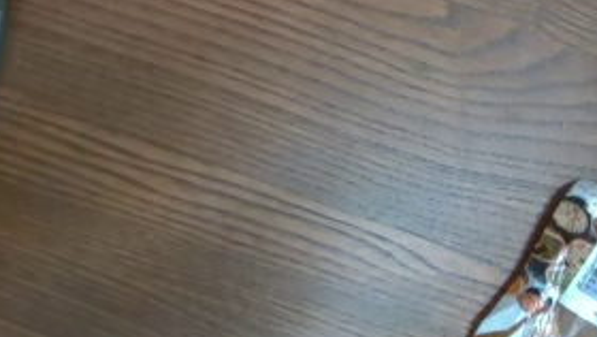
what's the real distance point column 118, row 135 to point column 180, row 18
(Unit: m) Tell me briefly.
A string stretched from point column 118, row 135 to point column 180, row 18 would measure 0.069 m.
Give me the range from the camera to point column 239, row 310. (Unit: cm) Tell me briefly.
Point column 239, row 310 sits 36.3 cm from the camera.
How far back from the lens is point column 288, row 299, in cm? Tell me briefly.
From where the picture was taken, point column 288, row 299 is about 36.5 cm away.
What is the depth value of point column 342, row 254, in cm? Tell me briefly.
From where the picture was taken, point column 342, row 254 is about 36.7 cm away.
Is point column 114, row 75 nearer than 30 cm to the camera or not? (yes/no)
no
